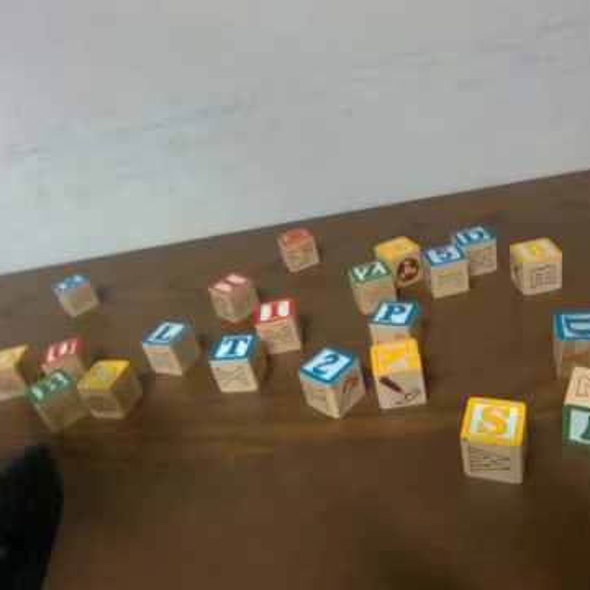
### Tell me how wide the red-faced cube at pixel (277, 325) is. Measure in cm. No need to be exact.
3 centimeters

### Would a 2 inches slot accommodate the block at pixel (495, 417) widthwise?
yes

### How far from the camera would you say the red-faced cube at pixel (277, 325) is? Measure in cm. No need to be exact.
40 centimeters

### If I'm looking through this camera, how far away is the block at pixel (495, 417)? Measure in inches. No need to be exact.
11 inches

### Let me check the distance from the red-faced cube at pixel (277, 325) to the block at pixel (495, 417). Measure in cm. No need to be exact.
18 centimeters

